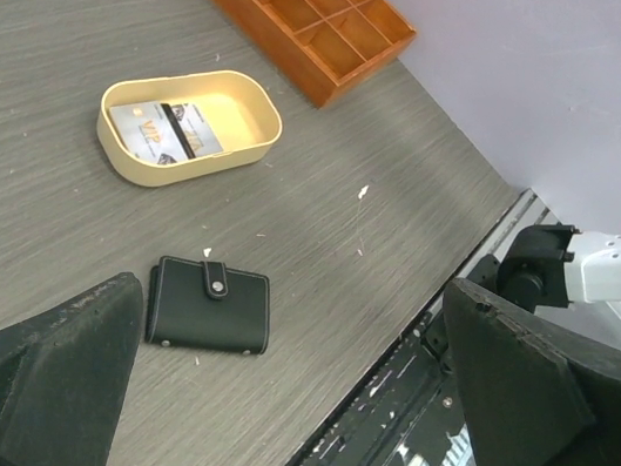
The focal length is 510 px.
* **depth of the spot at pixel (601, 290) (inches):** 19
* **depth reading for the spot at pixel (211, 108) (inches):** 22
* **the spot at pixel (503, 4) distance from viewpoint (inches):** 29
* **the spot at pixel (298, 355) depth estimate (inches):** 19
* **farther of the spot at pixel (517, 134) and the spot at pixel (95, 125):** spot at pixel (517, 134)
